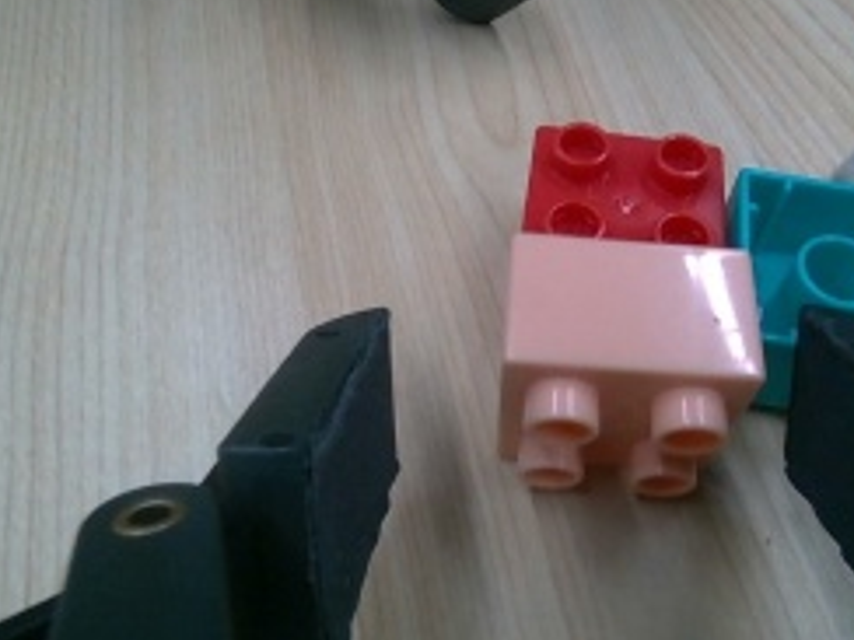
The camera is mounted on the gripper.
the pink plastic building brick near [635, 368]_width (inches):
1.2
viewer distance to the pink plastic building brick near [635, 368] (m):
0.089
